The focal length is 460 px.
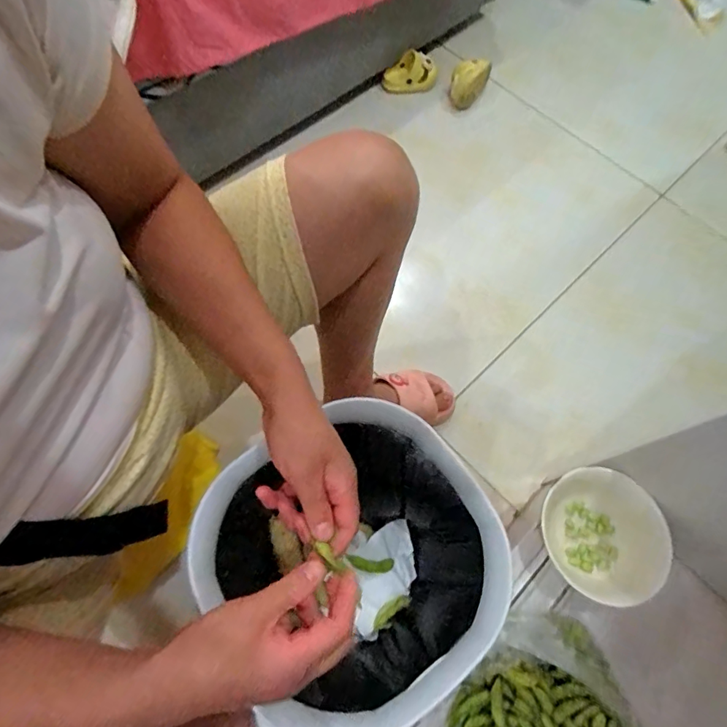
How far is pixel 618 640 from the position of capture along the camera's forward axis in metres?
0.569

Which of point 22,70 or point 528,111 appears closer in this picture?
point 22,70

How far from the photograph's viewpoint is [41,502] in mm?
301

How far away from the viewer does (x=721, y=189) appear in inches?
41.75

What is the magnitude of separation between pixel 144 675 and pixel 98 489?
5.28 inches

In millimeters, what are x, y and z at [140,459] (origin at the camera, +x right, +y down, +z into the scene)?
(-182, 78, 370)

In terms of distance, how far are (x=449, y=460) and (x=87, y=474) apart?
1.050 feet

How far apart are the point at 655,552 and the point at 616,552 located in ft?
0.143

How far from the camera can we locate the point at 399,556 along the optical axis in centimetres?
57.6

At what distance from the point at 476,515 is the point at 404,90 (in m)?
1.057

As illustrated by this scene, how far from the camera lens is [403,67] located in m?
1.100

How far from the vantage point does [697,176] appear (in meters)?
1.070

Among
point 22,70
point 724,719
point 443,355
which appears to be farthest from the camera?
point 443,355

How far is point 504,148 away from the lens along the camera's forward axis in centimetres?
108.0

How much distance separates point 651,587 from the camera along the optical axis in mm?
548

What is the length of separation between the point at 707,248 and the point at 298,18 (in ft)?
3.178

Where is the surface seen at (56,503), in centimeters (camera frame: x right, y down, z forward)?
(-20.9, 9.5, 31.0)

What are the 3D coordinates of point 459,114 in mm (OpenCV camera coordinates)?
(236, -611, 1121)

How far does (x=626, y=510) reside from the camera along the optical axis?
1.894 feet

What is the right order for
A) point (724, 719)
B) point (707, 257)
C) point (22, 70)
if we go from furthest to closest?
point (707, 257) → point (724, 719) → point (22, 70)

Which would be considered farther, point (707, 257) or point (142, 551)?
point (707, 257)

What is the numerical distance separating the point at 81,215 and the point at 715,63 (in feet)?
4.720

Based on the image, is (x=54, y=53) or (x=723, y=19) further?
(x=723, y=19)
